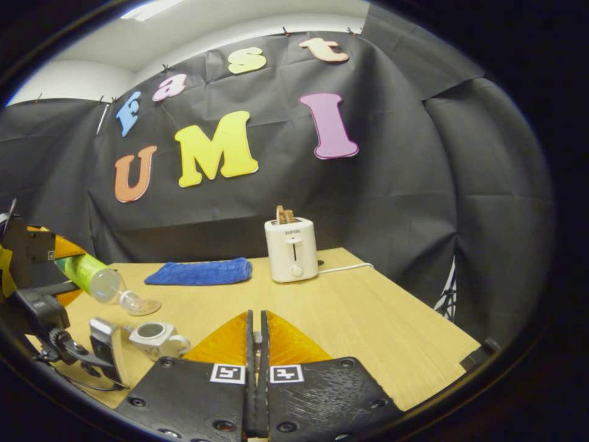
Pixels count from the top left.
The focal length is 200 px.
How far is the spot at (221, 172) from me, looking through this camera? Use mm. -> approx. 699 millimeters
How far does the spot at (319, 103) lie from the point of view of this shot? Use mm. -> approx. 611 millimeters
Which one's nearer, the spot at (159, 289) or the spot at (202, 88)? -> the spot at (159, 289)
